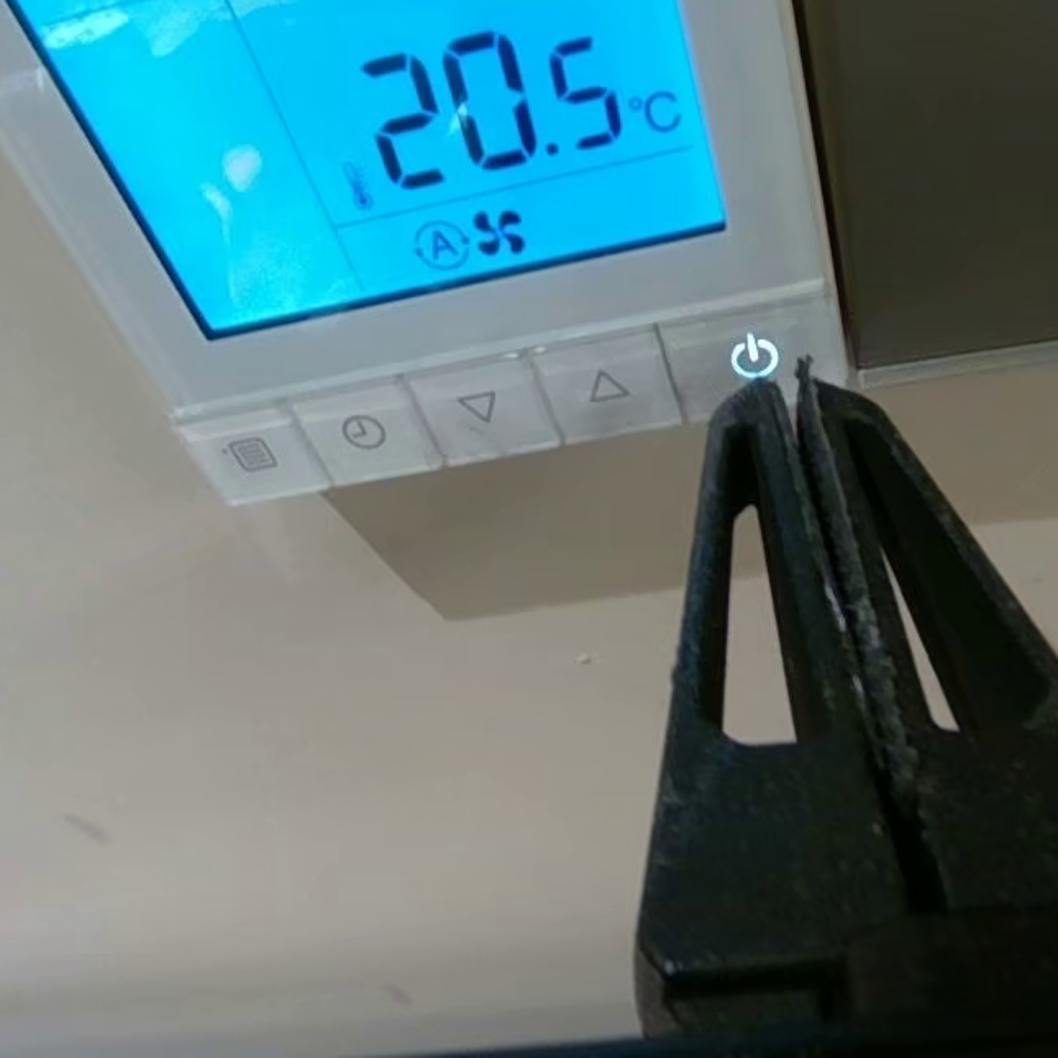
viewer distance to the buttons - 0.135 metres
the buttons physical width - 0.016 metres
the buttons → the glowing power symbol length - 0.034 metres
